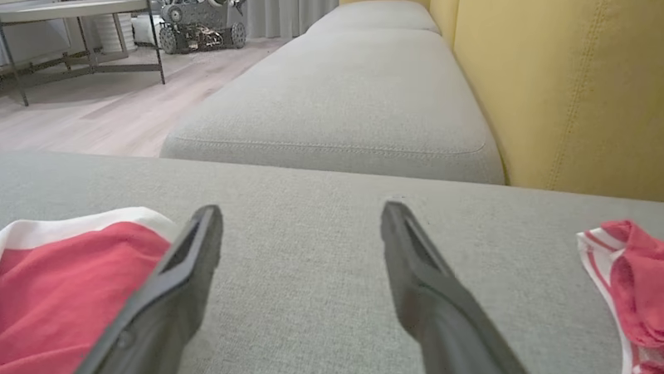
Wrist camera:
The seats at (637, 17) is how far from the camera?
A: 146 centimetres
B: 98 centimetres
C: 44 centimetres
D: 65 centimetres

C

i need the depth for the spot at pixel (548, 285)
A: 28 centimetres
B: 42 centimetres
C: 98 centimetres
D: 64 centimetres

A

is the spot at pixel (361, 131) behind the spot at pixel (304, 8) depth-wise
A: No
B: Yes

A

Range to the spot at pixel (534, 80)?
A: 111 centimetres
B: 30 centimetres
C: 15 centimetres
D: 57 centimetres

D

